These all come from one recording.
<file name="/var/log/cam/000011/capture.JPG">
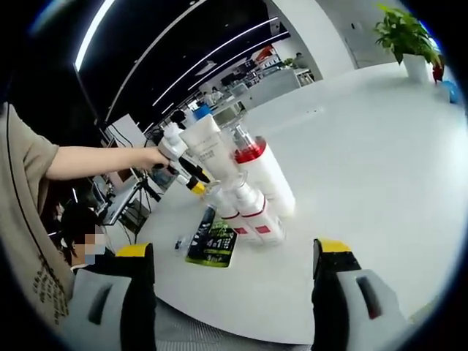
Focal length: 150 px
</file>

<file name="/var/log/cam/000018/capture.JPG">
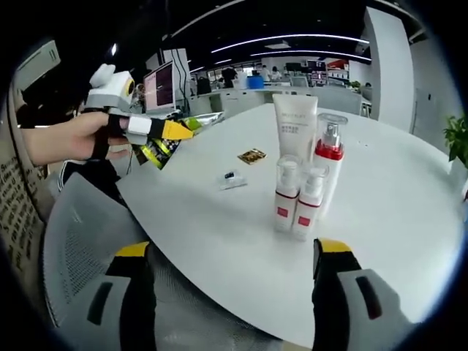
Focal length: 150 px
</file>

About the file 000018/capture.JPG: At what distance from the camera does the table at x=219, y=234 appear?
0.23 m.

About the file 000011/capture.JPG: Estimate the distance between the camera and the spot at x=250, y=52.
3.44 m.

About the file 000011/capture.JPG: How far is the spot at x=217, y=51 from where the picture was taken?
3.26 m.

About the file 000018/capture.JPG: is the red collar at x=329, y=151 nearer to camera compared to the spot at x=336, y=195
Yes.

